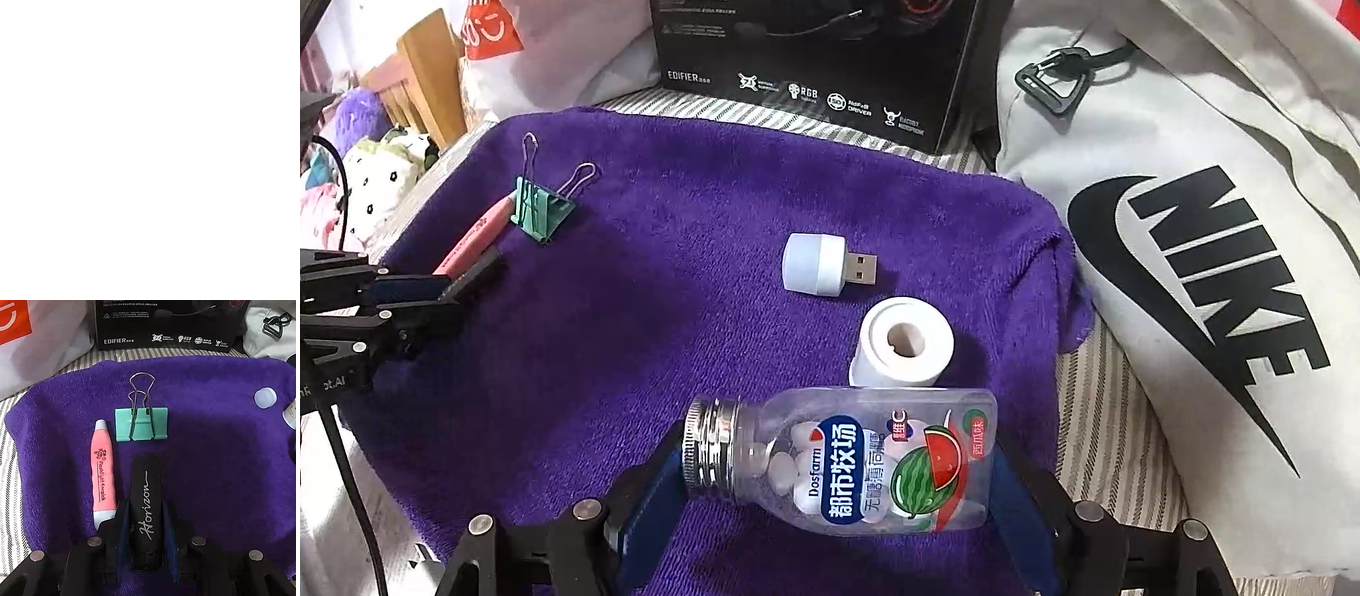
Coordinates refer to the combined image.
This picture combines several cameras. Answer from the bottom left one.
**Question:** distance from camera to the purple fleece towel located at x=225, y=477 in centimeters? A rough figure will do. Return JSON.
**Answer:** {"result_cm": 14}

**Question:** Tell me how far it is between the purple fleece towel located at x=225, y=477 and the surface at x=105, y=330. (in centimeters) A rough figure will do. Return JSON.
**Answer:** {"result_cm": 22}

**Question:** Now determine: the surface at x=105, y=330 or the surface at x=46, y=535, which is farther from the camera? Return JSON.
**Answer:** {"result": "surface at x=105, y=330"}

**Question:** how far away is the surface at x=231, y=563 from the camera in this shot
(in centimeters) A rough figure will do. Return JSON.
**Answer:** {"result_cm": 6}

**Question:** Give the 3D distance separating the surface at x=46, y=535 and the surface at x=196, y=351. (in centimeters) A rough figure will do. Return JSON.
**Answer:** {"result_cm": 28}

